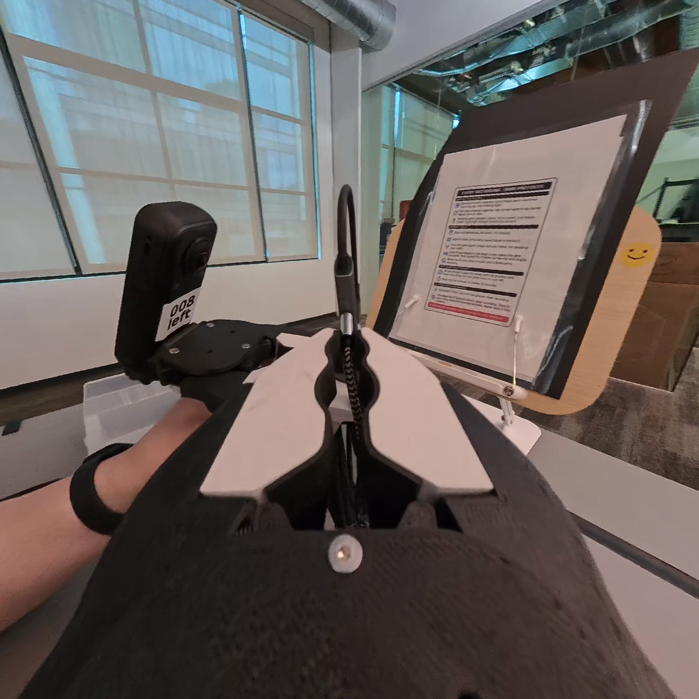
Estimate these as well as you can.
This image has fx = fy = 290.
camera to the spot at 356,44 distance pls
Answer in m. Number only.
2.77
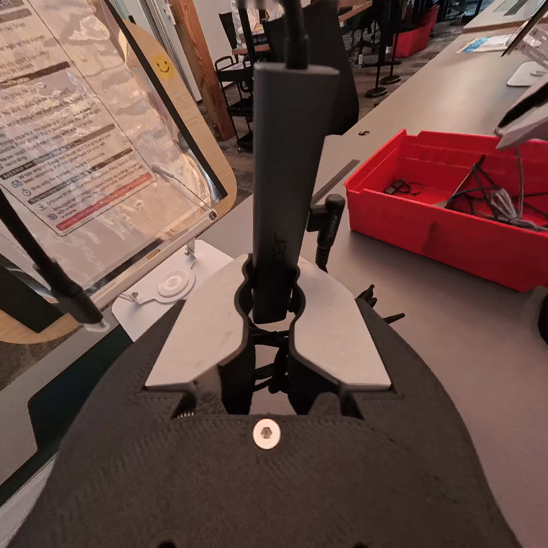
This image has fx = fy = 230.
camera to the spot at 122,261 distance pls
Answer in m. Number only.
0.29
